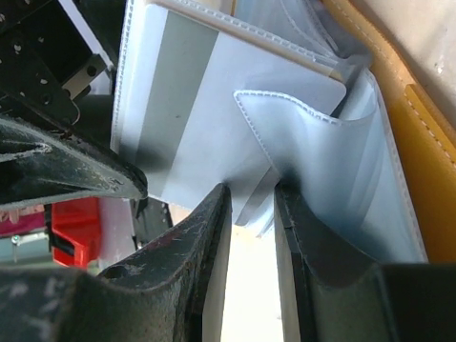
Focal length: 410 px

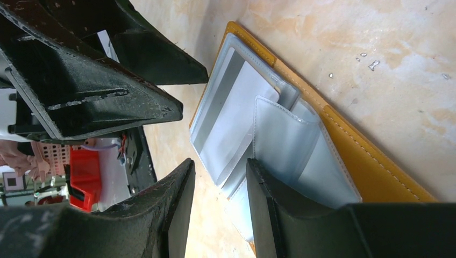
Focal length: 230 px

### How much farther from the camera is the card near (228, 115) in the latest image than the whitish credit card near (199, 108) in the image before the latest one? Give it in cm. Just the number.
3.9

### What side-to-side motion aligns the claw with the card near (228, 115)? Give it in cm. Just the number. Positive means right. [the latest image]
+0.4

